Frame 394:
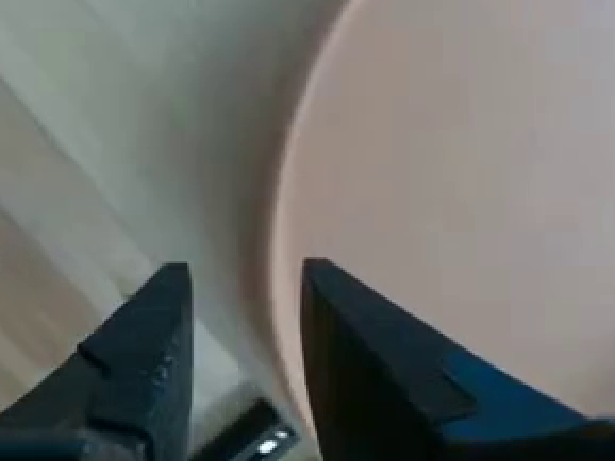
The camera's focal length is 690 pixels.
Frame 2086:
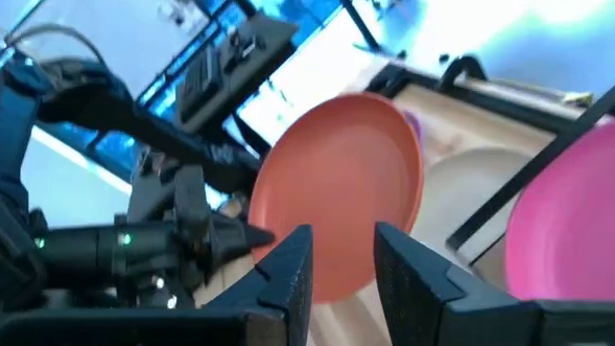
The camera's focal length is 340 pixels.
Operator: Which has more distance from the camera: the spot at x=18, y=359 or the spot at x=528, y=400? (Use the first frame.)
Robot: the spot at x=18, y=359
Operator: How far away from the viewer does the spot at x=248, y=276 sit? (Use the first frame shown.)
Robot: approx. 0.343m
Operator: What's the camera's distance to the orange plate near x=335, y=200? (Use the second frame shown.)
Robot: approx. 0.341m
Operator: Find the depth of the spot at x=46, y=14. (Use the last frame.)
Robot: approx. 2.486m
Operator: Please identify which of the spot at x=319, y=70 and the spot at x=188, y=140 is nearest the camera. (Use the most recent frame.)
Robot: the spot at x=188, y=140
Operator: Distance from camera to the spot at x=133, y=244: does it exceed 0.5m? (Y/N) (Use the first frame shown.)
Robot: N
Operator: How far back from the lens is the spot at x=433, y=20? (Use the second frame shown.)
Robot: approx. 2.492m
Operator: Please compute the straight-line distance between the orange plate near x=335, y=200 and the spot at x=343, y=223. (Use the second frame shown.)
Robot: approx. 0.029m
